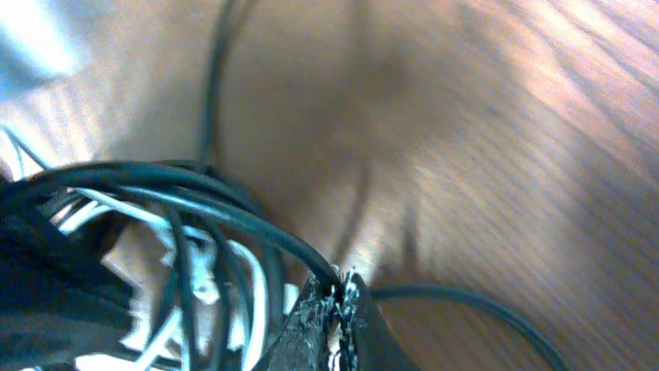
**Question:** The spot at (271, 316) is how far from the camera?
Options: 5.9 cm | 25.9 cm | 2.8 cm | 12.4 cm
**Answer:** 12.4 cm

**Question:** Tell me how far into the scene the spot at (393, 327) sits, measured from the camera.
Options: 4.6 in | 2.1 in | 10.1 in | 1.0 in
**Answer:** 4.6 in

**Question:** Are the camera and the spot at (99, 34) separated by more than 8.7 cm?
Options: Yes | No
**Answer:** Yes

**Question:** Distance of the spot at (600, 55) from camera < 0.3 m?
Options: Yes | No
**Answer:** Yes

